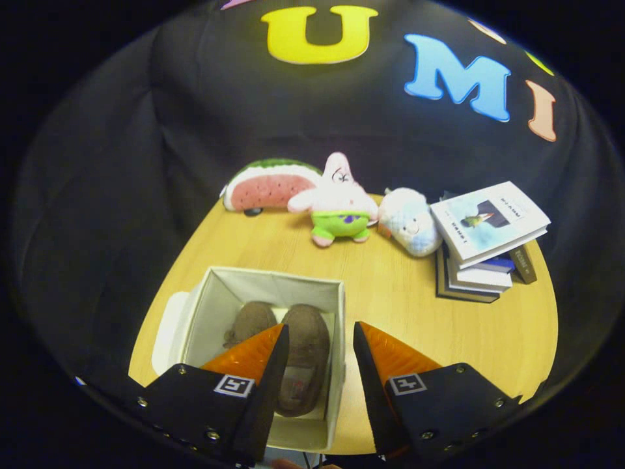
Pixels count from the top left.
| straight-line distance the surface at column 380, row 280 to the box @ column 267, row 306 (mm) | 248 |
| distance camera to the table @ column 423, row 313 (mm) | 374 |
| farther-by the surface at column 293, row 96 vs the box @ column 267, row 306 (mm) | 151 |
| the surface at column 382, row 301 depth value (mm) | 403 |
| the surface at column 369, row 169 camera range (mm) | 648 |
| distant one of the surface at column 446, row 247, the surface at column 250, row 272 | surface at column 446, row 247 |
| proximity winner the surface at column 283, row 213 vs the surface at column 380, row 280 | surface at column 380, row 280 |
